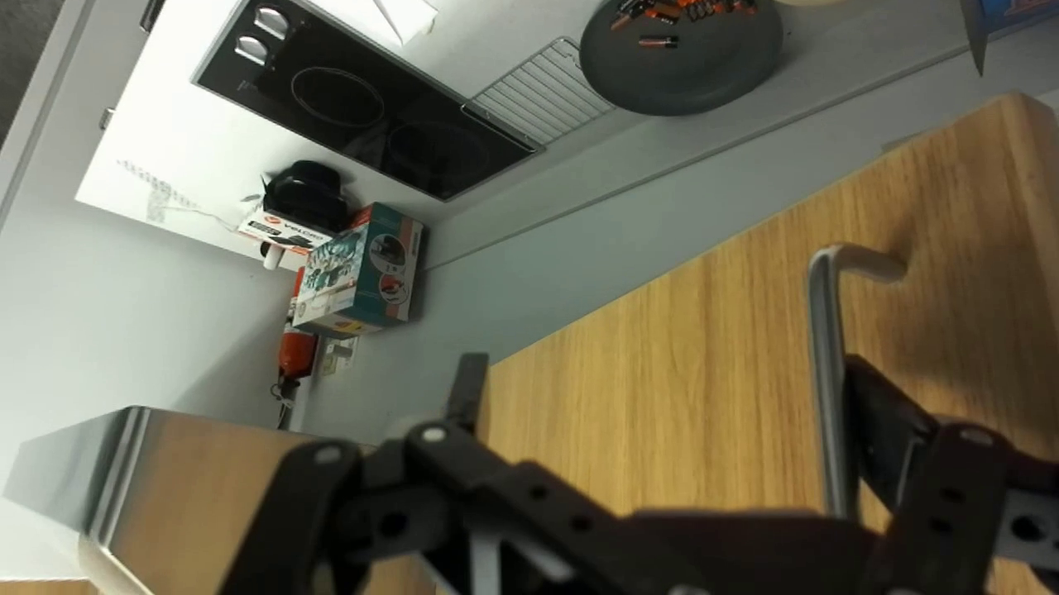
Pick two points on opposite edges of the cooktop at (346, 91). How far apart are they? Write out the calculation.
Real span: about 49.1 cm
Endpoints: (224, 30), (504, 170)
Apparent span = sqrt((504 - 224)^2 + (170 - 30)^2) = 313 px
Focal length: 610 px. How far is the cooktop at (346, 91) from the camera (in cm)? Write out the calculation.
Depth = focal length * real span / apparent span = 610 * 49.1 / 313 = 95.7 cm
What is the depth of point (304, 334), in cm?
163.8
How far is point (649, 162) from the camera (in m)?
0.96
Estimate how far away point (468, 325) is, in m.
1.21
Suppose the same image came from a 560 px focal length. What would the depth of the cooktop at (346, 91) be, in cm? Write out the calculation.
Depth = focal length * real span / apparent span = 560 * 49.1 / 313 = 87.8 cm
